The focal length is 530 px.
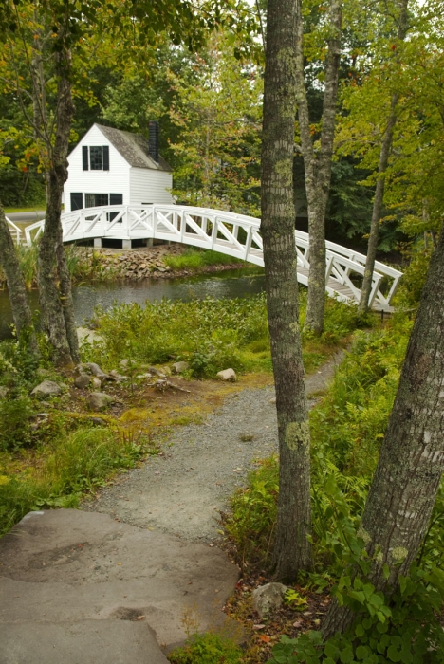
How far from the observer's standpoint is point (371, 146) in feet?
39.8

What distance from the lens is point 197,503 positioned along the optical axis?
4.14 metres

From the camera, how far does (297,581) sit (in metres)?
3.08

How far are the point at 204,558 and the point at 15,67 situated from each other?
5.83m

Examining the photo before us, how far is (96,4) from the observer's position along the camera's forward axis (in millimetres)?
3982

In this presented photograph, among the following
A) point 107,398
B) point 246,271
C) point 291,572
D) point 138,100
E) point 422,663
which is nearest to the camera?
point 422,663

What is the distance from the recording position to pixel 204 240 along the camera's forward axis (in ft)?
64.0

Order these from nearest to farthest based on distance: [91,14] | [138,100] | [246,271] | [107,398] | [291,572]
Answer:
[291,572]
[91,14]
[107,398]
[246,271]
[138,100]

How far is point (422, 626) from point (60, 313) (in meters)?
5.93

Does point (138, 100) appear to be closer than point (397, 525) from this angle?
No

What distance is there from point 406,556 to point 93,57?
731cm

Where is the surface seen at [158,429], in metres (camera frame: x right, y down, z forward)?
(-0.66, 1.02, 5.62)

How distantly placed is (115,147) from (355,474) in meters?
25.0

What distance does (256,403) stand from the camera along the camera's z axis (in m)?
6.52

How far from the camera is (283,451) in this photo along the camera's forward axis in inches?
117

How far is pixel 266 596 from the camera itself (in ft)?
9.42

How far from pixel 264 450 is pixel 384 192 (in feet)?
23.2

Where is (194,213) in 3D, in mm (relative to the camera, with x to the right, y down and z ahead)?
(-987, -4314, 19484)

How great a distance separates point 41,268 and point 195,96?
677 inches

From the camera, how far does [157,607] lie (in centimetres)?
282

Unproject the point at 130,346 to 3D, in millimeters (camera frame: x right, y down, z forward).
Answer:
(-1464, 235, 8531)

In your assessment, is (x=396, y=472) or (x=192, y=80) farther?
(x=192, y=80)

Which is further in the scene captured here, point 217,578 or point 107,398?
point 107,398
